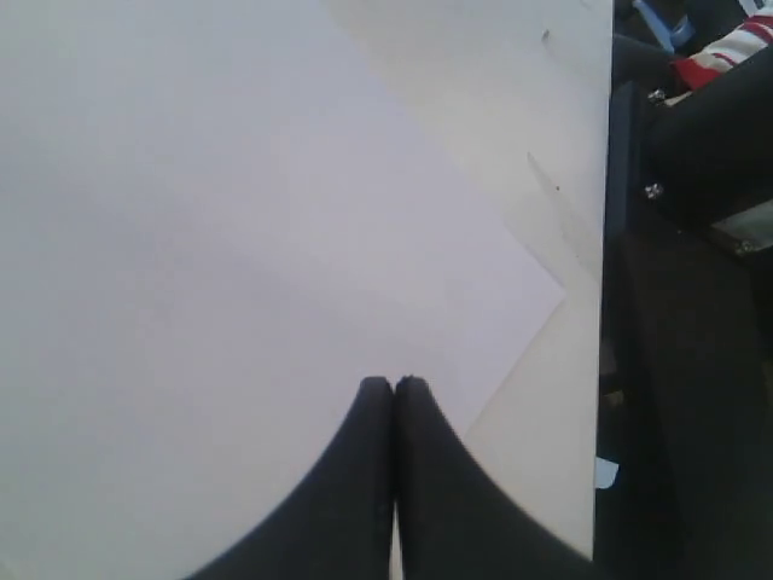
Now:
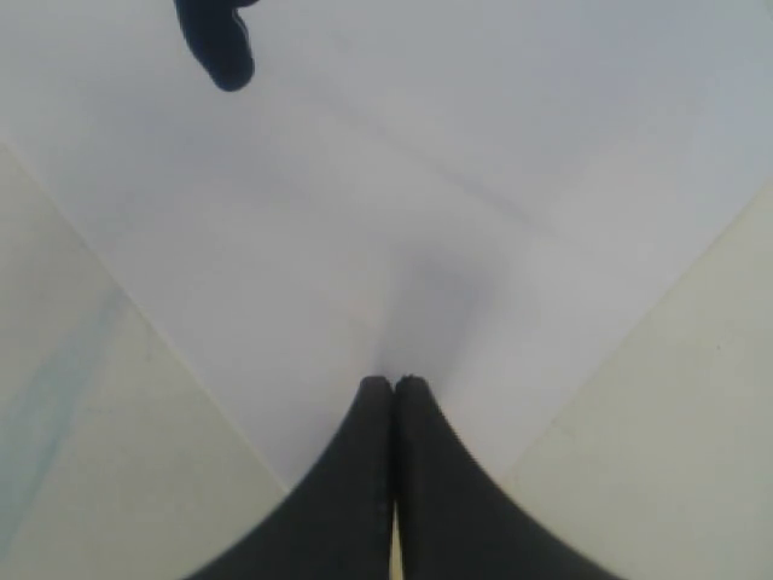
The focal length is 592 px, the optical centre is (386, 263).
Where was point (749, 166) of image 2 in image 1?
[512, 341]
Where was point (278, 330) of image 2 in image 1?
[122, 541]
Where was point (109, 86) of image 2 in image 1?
out of view
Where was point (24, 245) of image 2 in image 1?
out of view
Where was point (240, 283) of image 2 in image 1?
[89, 506]
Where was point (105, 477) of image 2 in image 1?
out of view
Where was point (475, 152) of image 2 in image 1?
[288, 365]
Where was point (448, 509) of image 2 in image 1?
on the gripper
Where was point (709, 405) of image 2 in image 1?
hidden
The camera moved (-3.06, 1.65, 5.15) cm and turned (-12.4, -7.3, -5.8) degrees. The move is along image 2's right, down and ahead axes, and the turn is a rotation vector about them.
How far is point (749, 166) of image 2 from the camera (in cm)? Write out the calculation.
Match in image 1: (512, 341)
Lens distortion: small
Corrected for the turn = (512, 341) rotated by (12.4, 7.3, 5.8) degrees = (590, 229)
Shift in x = 590 - 749 = -159 px
Pixels from centre = 590 - 386 = 204 px
Depth = (focal length * move right - pixels from centre * move ahead) / shift = (592 * (-3.06) - 204 * 5.15) / (-159) = (-1811.52 - 1050.6) / (-159) = -2862.12 / (-159) = 18.0 cm
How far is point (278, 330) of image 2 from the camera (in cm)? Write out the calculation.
Match in image 1: (122, 541)
Lens distortion: small
Corrected for the turn = (122, 541) rotated by (12.4, 7.3, 5.8) degrees = (205, 367)
Shift in x = 205 - 278 = -73 px
Pixels from centre = 205 - 386 = -181 px
Depth = (focal length * move right - pixels from centre * move ahead) / shift = (592 * (-3.06) - (-181) * 5.15) / (-73) = (-1811.52 - (-932.15)) / (-73) = -879.37 / (-73) = 12.0 cm
